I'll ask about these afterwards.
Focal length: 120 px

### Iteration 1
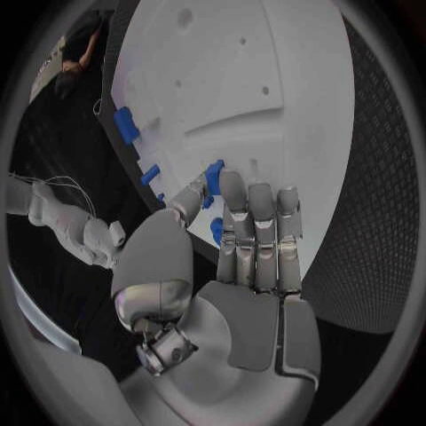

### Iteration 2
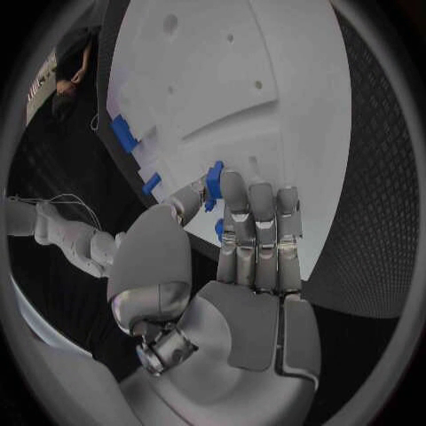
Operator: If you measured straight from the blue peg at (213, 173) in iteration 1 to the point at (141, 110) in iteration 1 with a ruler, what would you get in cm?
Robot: 14.1
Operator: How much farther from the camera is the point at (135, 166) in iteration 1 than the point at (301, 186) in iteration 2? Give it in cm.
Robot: 26.7
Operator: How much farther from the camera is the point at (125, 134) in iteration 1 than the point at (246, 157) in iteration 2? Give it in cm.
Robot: 7.0
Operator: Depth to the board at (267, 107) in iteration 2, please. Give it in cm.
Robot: 7.0
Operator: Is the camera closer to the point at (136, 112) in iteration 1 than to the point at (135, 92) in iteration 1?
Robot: No
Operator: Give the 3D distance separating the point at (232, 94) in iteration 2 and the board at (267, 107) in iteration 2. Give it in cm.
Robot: 2.7
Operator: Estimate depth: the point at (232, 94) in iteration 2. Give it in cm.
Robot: 7.1
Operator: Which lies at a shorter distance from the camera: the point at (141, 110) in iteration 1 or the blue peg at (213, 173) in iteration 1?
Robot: blue peg at (213, 173) in iteration 1
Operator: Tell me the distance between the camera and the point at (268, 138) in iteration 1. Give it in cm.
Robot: 8.0
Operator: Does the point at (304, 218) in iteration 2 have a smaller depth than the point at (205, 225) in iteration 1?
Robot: Yes
